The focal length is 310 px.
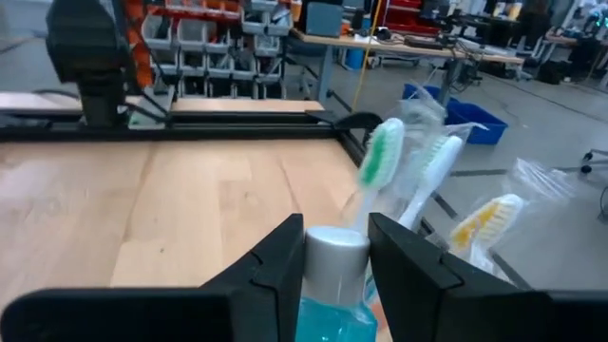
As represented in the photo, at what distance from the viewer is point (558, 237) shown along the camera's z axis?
1.733 metres

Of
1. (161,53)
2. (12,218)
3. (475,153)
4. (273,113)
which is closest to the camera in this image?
(12,218)

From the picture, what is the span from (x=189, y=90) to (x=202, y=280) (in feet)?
6.335

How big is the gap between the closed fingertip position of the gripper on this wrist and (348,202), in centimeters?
26.8

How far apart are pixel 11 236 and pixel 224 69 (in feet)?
5.974

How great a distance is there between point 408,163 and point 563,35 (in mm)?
5813

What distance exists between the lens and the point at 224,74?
194.4 cm

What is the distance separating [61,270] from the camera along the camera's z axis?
0.259 metres

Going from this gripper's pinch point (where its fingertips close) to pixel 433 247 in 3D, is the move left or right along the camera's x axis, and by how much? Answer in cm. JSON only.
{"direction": "right", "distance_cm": 2.2}

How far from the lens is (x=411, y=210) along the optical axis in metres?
0.162

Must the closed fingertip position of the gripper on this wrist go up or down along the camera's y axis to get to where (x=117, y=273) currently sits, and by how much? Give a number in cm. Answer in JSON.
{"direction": "down", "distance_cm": 6.9}

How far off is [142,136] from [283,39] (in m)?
1.732

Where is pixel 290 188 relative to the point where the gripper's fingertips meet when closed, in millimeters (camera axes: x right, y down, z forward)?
(-30, 2, 292)

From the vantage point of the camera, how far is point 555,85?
5028mm

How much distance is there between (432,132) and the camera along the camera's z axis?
157 mm

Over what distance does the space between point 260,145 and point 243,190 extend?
12.2 cm

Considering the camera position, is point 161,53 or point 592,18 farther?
point 592,18

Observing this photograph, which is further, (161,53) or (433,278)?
(161,53)

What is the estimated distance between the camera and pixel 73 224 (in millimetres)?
302

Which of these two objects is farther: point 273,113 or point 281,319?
point 273,113

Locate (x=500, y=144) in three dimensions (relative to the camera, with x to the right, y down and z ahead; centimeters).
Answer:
(173.2, -24.6, 270.6)

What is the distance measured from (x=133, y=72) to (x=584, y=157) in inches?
137.53

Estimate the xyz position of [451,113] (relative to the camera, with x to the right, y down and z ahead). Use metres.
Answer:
(1.340, -0.540, 2.795)

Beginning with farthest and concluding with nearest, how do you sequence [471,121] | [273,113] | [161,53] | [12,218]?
[471,121] > [161,53] > [273,113] > [12,218]

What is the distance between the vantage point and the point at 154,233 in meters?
0.308

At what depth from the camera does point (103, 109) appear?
0.421 meters

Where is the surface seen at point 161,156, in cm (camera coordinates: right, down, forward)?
(-20.0, -2.3, 42.4)
